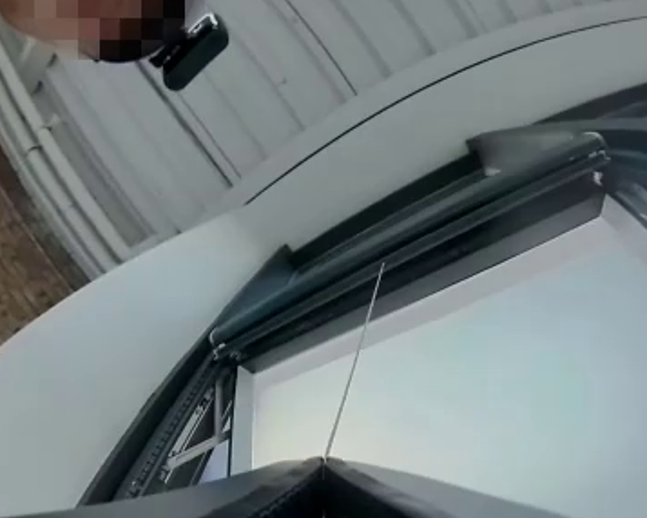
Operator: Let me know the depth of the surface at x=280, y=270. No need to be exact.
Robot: I'd estimate 1.07 metres.
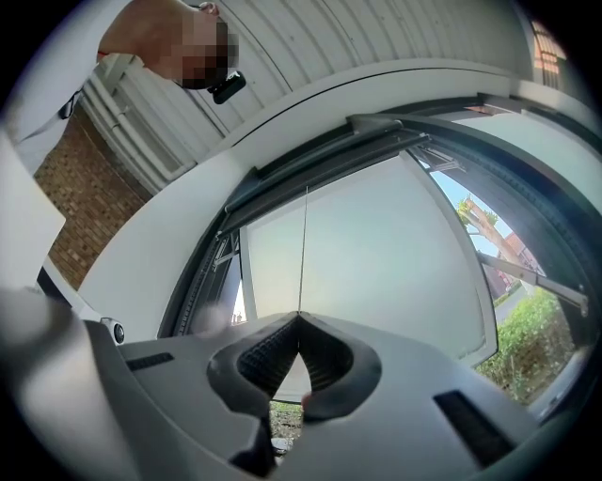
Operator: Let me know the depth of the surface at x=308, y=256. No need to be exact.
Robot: I'd estimate 0.50 metres.
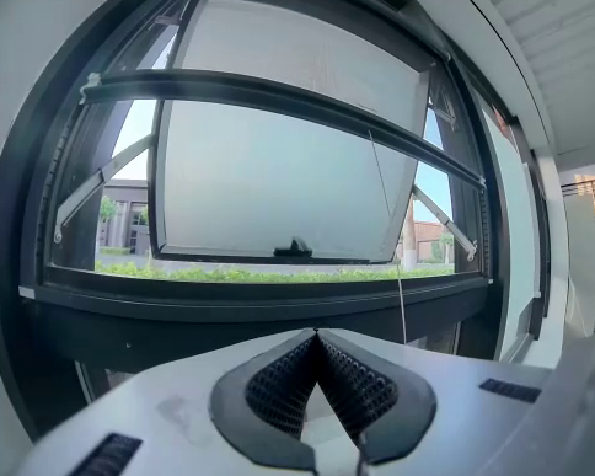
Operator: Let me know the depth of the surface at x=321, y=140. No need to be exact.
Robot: I'd estimate 0.49 metres.
